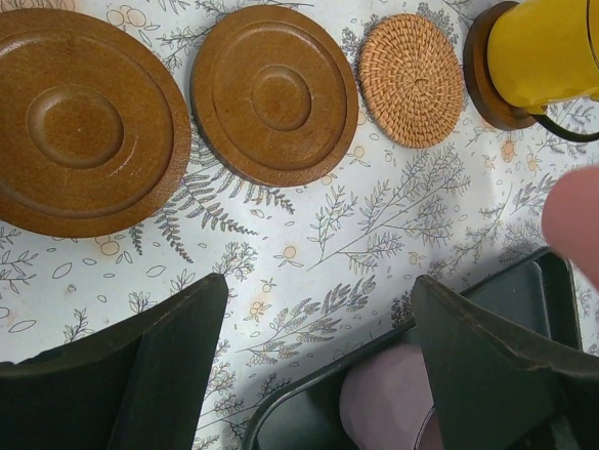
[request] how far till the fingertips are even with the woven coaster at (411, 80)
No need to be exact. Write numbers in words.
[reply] One hundred ninety-seven millimetres.
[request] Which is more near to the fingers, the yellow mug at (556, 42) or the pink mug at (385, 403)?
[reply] The pink mug.
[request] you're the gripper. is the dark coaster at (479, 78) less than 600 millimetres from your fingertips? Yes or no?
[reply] Yes.
